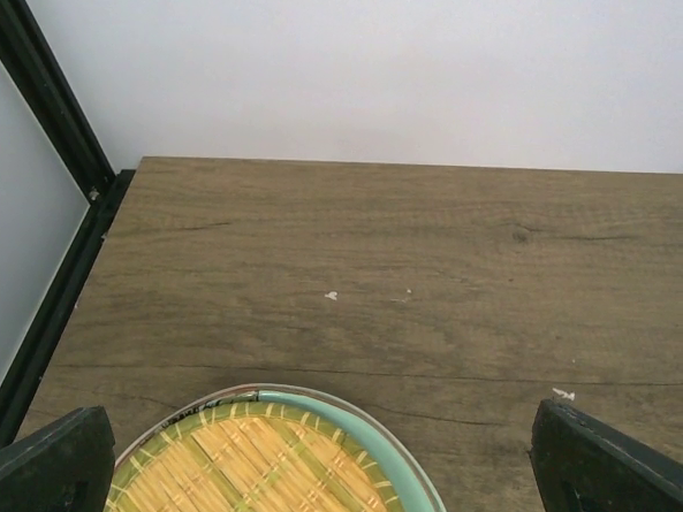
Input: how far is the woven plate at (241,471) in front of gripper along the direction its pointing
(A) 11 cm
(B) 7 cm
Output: A
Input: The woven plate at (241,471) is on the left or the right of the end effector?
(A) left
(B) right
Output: A
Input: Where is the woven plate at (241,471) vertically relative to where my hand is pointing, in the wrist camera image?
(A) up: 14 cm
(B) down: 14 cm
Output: B
